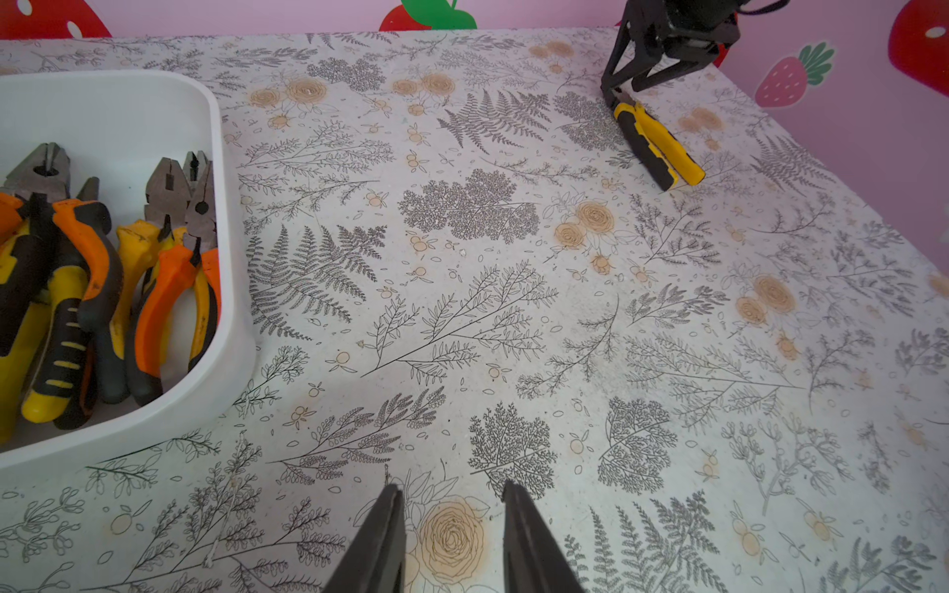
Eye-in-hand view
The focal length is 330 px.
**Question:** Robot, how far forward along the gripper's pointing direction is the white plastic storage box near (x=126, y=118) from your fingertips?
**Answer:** ~21.9 centimetres

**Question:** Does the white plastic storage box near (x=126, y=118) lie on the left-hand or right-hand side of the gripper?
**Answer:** left

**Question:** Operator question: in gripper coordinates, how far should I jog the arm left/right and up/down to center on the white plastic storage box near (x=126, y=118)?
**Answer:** left by 25.1 centimetres, then up by 9.5 centimetres

